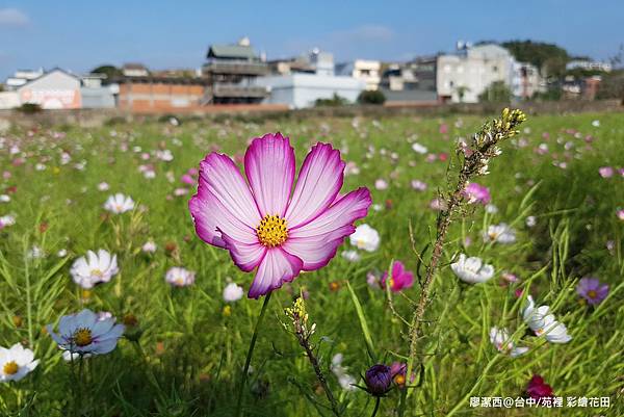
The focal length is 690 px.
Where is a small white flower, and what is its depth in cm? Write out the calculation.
Pixel: (86, 333)
Edge pixels: (48, 332), (122, 334)
Apparent span = √((122 − 48)² + (334 − 332)²) = 74 px
Actual span ≈ 6.8 cm
Depth = focal length × actual span / apparent span = 690 × 6.8 / 74 = 63.4 cm
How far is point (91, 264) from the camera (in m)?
0.665
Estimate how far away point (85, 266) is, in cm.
66.4
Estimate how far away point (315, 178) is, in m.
0.618
